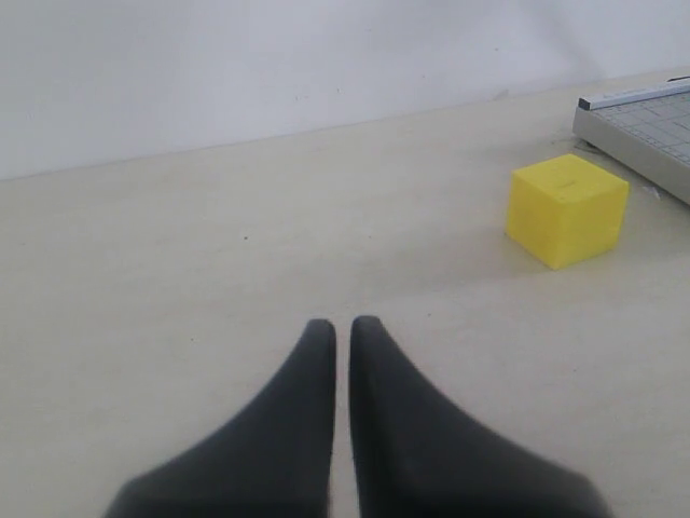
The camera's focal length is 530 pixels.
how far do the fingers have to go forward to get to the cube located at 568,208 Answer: 25.8 centimetres more.
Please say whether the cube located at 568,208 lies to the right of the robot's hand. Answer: yes
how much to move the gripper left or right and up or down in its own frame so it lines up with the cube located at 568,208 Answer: Move the gripper 15.8 centimetres to the right and 4.2 centimetres down.
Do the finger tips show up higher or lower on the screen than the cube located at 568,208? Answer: In the image, the finger tips appear lower than the cube located at 568,208.
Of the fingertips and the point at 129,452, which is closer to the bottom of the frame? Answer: The point at 129,452 is closer to the bottom edge than the fingertips.
